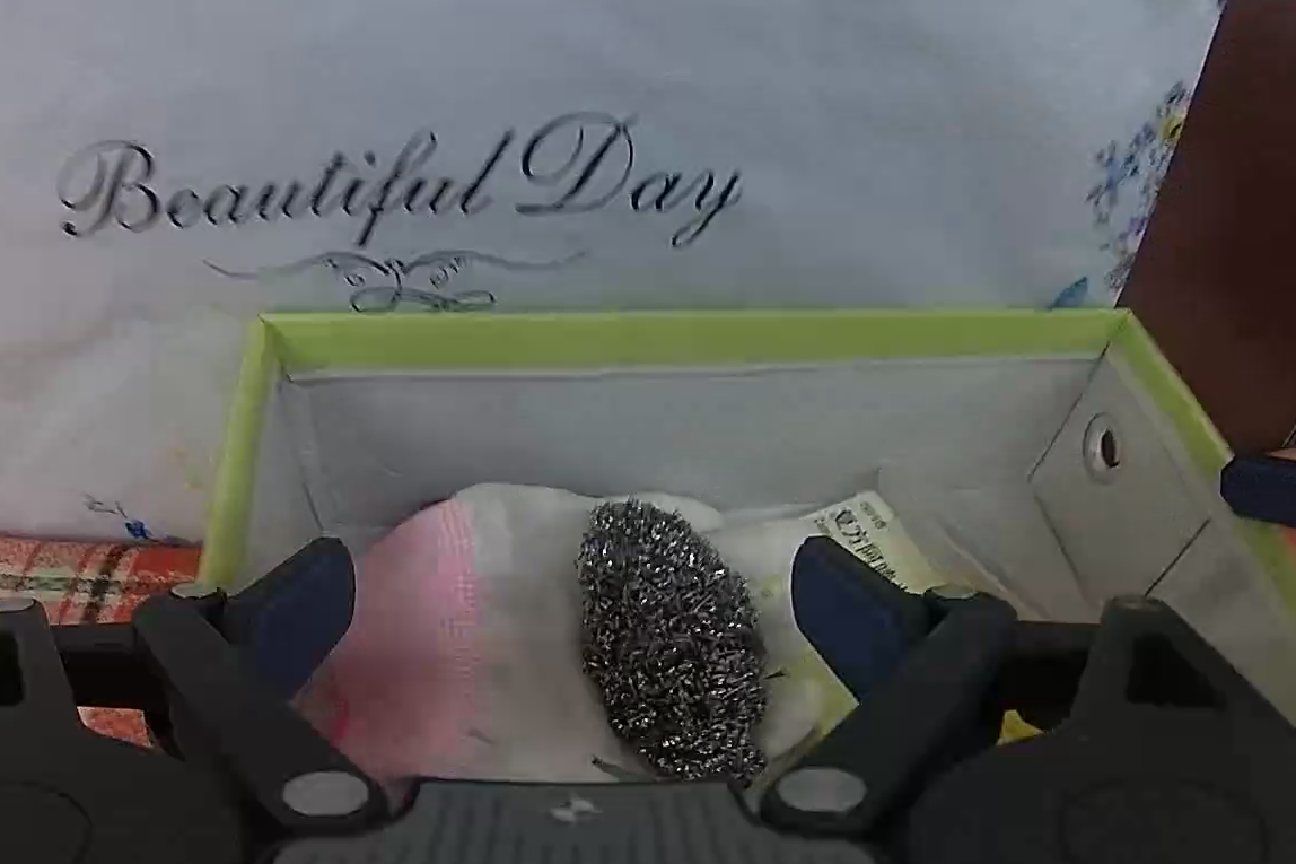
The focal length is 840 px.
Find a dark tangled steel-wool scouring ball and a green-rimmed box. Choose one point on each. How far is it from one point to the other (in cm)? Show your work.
Dark tangled steel-wool scouring ball: pixel (673, 653), depth ≈ 20.0 cm
Green-rimmed box: pixel (1043, 454), depth ≈ 27.7 cm
Offset in the image plane ≈ 15.5 cm
Depth offset = 27.7 - 20.0 = 7.7 cm
Straight-line distance = √(offset in the image plane² + depth offset²) = √(15.5² + 7.7²) = 17.3 cm
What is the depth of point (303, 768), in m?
0.063
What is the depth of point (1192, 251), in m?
0.242
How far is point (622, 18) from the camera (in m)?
0.175
